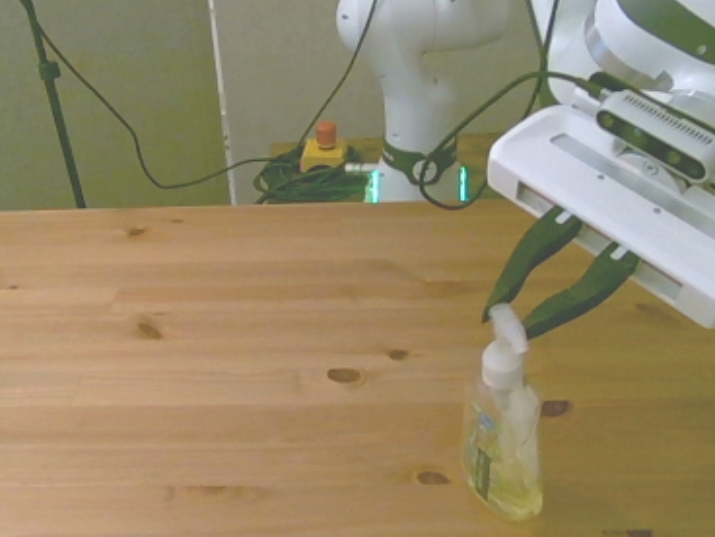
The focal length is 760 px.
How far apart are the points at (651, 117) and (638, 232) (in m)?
0.089
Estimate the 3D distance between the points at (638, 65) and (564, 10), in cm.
14.5
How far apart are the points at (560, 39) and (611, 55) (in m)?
0.113
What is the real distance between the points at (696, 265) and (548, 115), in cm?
15.6
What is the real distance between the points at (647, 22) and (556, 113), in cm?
8.8
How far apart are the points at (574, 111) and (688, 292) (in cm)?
15.9
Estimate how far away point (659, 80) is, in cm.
57.1
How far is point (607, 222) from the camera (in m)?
0.512
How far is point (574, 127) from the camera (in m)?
0.563
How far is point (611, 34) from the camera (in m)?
0.571
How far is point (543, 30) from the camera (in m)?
0.697
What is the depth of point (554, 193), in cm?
53.3
